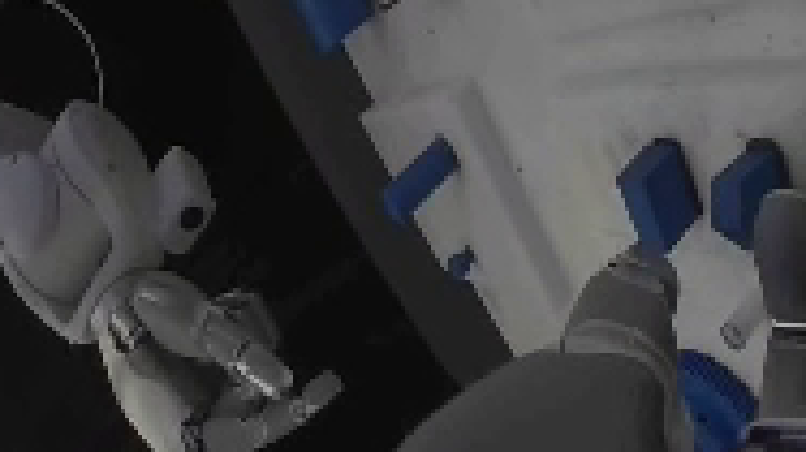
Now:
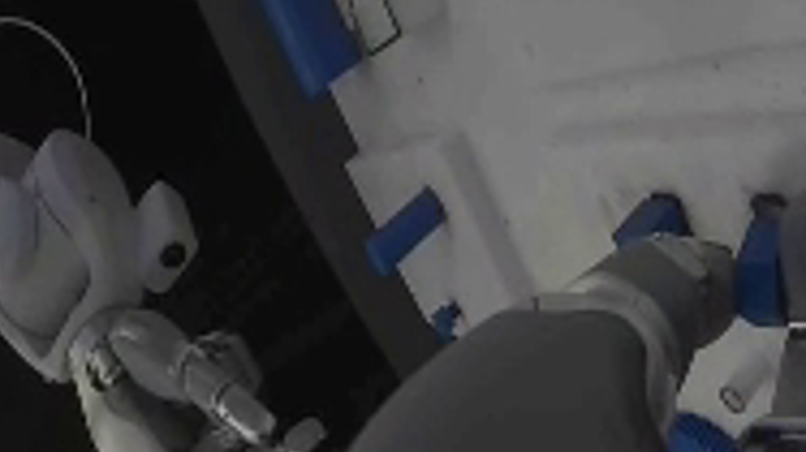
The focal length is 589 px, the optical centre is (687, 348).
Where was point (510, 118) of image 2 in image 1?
[519, 68]
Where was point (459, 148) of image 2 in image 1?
[470, 97]
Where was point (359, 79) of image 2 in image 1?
[372, 33]
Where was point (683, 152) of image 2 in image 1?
[681, 100]
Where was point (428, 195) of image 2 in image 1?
[441, 145]
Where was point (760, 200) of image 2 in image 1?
[755, 143]
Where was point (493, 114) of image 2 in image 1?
[502, 64]
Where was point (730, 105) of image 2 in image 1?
[726, 54]
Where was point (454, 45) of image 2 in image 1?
out of view
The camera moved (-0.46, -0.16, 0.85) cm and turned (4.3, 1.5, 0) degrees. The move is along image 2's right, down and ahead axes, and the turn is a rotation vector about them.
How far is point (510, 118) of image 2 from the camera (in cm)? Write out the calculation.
Same point in image 1: (519, 68)
Lens distortion: too large to triangulate
Estimated depth ~ 21.1 cm
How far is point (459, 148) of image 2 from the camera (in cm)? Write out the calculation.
Same point in image 1: (470, 97)
Lens distortion: too large to triangulate
Estimated depth ~ 24.0 cm
